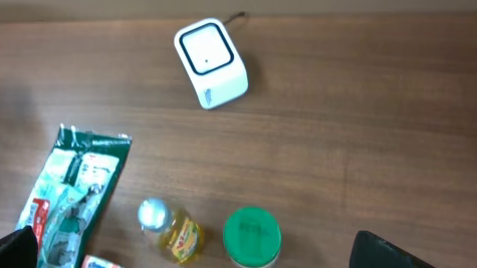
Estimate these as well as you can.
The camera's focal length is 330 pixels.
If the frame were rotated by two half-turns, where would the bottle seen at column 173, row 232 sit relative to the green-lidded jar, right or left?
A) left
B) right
A
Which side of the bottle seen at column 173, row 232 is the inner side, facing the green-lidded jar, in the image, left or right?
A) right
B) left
A
